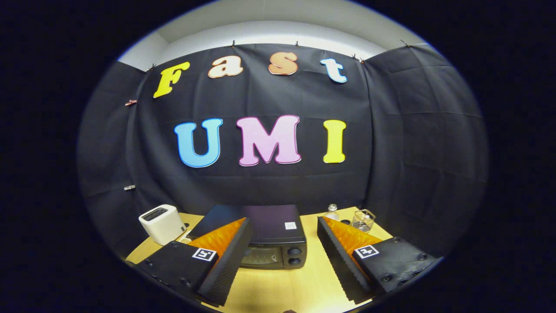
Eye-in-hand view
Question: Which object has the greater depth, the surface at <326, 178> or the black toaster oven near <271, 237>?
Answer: surface at <326, 178>

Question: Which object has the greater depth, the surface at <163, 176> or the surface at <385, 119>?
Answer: surface at <385, 119>

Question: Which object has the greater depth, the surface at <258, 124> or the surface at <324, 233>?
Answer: surface at <258, 124>

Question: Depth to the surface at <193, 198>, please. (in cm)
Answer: 75.9

